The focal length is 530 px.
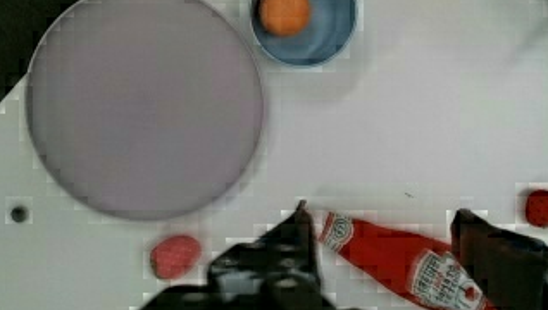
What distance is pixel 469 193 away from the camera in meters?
0.58

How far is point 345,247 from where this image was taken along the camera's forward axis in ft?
1.89

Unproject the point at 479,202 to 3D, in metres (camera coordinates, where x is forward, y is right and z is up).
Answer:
(0.585, 0.226, -0.052)

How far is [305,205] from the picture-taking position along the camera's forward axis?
0.58 metres

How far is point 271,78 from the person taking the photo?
56.9 cm

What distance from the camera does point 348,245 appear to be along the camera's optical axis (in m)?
0.58

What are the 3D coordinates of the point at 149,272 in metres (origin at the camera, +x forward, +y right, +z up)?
(0.566, -0.131, -0.124)

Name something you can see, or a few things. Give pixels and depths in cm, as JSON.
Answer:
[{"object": "ketchup", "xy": [404, 260], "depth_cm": 57.0}]

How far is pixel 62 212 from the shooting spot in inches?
22.07

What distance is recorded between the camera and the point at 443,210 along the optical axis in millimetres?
584

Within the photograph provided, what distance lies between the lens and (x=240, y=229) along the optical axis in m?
0.58
